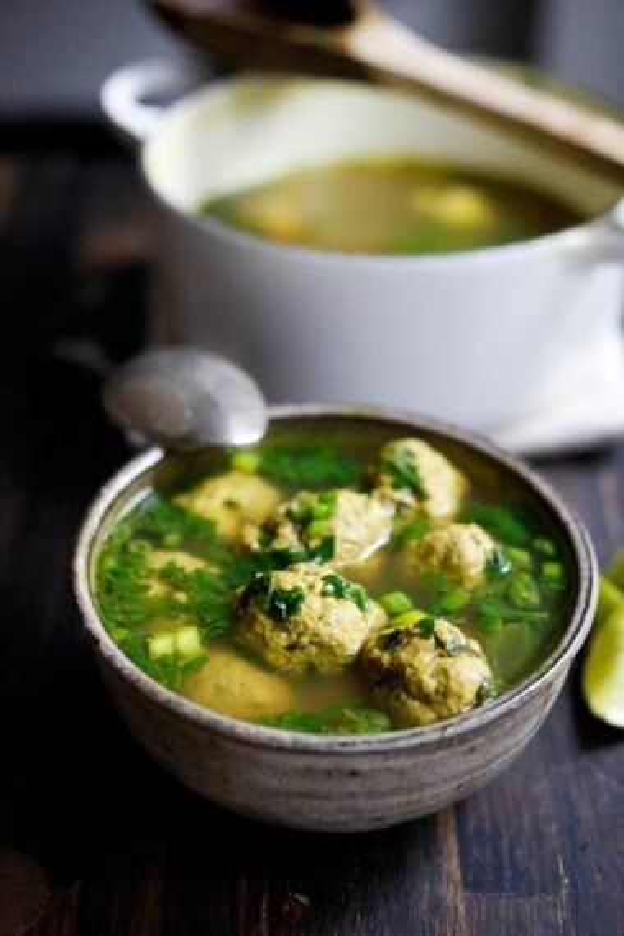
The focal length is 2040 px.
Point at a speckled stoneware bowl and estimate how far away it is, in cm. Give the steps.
Position in the image: (335, 761)
Opposite edges: (123, 711), (572, 657)
Size in the image = √((572 − 123)² + (711 − 657)²) = 452 px
Physical size ≈ 12.2 cm
Distance = focal length × physical size ÷ size in the image = 2040 × 12.2 ÷ 452 = 55.1 cm
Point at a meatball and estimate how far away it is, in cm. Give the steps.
Position in the image: (304, 618)
Opposite edges: (237, 616), (378, 621)
Size in the image = √((378 − 237)² + (621 − 616)²) = 141 px
Physical size ≈ 4.0 cm
Distance = focal length × physical size ÷ size in the image = 2040 × 4.0 ÷ 141 = 57.9 cm
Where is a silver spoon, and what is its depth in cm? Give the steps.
Position in the image: (186, 399)
Opposite edges: (104, 388), (265, 411)
Size in the image = √((265 − 104)² + (411 − 388)²) = 163 px
Physical size ≈ 5.3 cm
Distance = focal length × physical size ÷ size in the image = 2040 × 5.3 ÷ 163 = 66.3 cm
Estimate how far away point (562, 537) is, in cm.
61.5
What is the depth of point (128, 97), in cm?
81.7
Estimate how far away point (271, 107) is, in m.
0.85
